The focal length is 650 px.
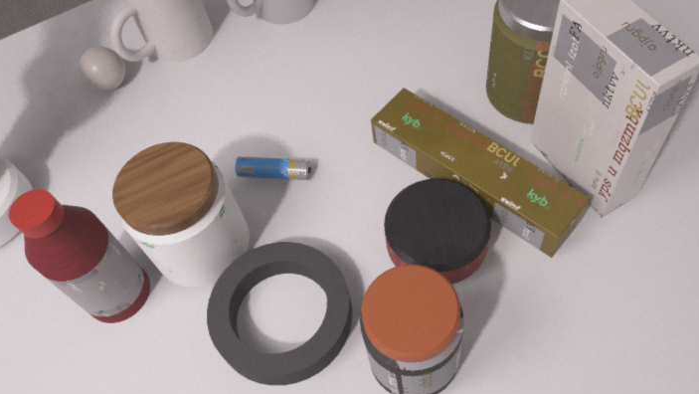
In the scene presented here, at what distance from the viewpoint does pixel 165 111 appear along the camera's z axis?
64.9 centimetres

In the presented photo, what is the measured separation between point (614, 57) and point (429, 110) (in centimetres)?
18.1

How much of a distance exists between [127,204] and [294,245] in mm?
131

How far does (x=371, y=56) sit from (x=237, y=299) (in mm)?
285

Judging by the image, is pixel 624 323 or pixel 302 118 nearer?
pixel 624 323

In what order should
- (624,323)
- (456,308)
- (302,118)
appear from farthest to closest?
1. (302,118)
2. (624,323)
3. (456,308)

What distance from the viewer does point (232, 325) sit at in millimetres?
502

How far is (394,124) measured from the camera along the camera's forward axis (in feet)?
1.86

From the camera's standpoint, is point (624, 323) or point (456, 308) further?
point (624, 323)

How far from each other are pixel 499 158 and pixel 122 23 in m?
0.37

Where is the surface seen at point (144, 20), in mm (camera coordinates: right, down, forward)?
(-196, -169, 639)

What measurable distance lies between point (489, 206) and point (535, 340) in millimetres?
114

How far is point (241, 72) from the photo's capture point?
666 millimetres

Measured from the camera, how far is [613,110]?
0.45 meters

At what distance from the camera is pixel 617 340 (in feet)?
1.57

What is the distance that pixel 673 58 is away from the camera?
40.7 cm

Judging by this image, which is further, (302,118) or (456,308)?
(302,118)

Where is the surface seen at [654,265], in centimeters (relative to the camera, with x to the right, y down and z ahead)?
(24.3, 5.4, 50.8)

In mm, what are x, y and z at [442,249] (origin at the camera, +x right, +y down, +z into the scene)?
(72, 40, 498)

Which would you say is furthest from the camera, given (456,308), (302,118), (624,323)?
(302,118)

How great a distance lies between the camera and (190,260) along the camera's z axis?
49.8cm

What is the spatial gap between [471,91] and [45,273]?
0.40 m

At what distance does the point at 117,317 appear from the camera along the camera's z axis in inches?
20.78
